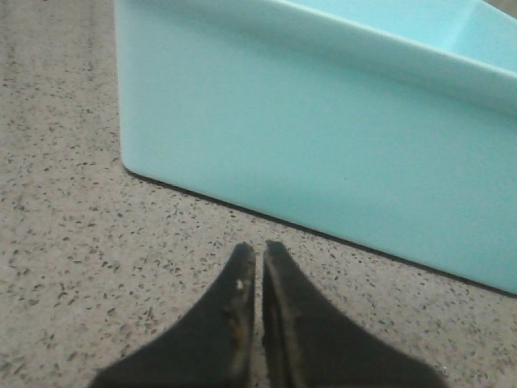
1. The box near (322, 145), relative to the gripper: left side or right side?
Right
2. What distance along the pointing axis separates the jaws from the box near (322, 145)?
About 6.4 centimeters
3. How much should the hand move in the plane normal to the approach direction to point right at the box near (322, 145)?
2.8 centimeters right and 2.6 centimeters up
